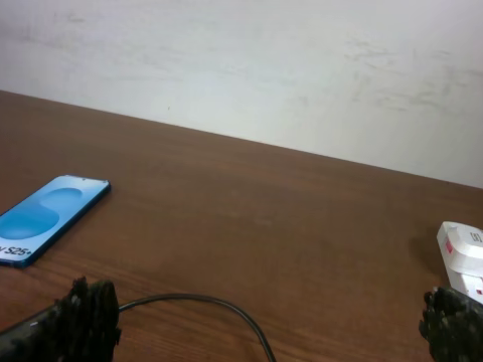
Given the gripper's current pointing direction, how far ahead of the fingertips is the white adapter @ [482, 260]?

about 195 millimetres

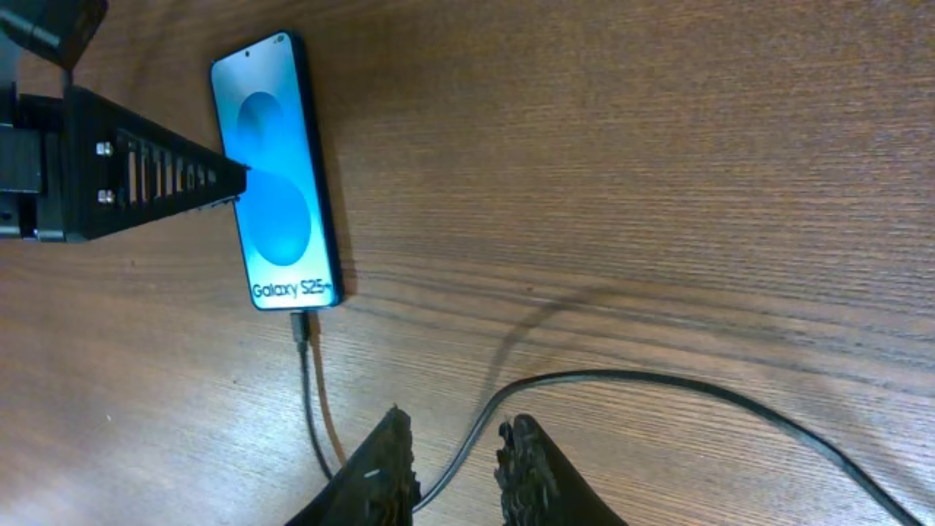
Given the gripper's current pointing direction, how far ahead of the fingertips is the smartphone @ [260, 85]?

about 221 millimetres

